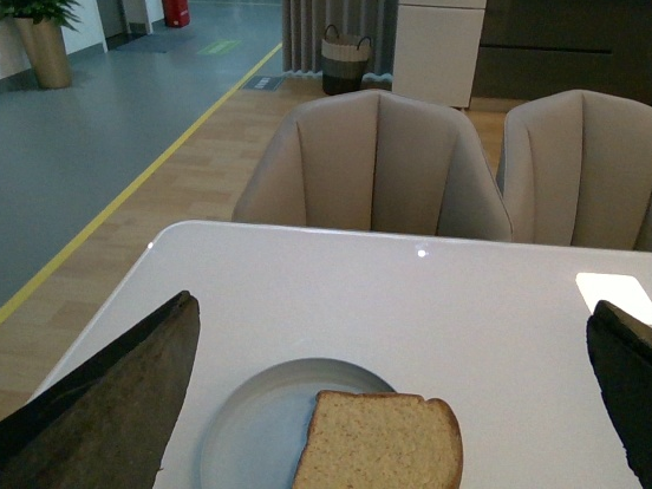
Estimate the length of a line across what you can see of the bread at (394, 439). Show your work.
True size ≈ 13.5 cm
Edge pixels: (307, 439), (461, 439)
Apparent size = 461 − 307 = 154 px
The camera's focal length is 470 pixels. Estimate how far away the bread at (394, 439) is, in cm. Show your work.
Distance = focal length × true size / apparent size = 470 × 13.5 / 154 = 41.2 cm
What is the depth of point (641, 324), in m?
0.09
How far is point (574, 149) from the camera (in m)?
0.88
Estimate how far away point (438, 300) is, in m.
0.64
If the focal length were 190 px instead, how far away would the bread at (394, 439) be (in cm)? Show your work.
Distance = focal length × true size / apparent size = 190 × 13.5 / 154 = 16.7 cm
